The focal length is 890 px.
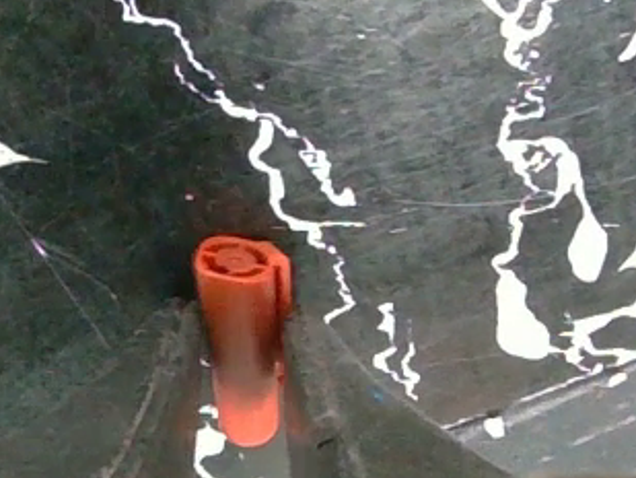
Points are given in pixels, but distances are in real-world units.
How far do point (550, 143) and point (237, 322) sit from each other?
56 millimetres

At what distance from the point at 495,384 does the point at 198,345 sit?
0.230 feet

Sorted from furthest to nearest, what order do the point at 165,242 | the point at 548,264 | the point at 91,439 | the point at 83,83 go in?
the point at 548,264 → the point at 165,242 → the point at 83,83 → the point at 91,439

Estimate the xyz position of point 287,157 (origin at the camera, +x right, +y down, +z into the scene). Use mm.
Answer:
(-5, -12, 132)

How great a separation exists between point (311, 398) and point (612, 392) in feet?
0.36

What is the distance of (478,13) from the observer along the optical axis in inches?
4.88

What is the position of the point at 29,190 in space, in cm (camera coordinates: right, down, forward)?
(-4.2, -0.7, 12.6)

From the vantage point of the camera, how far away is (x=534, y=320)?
0.17 meters

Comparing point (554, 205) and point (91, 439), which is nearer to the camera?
point (91, 439)

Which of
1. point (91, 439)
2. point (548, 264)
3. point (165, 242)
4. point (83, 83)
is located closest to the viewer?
point (91, 439)

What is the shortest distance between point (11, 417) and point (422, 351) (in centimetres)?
7.5

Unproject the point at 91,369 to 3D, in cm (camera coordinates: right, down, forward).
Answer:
(-3.9, 2.2, 15.2)

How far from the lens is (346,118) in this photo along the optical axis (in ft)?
0.43

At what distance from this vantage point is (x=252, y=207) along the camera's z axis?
0.14 metres

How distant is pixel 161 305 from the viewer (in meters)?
0.15

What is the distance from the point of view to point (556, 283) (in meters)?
0.16

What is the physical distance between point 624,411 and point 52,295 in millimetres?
124

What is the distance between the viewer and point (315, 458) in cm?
8.6

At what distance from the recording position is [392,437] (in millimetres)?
89

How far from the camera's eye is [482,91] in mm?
133

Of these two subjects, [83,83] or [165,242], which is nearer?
[83,83]

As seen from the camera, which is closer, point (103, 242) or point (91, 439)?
point (91, 439)
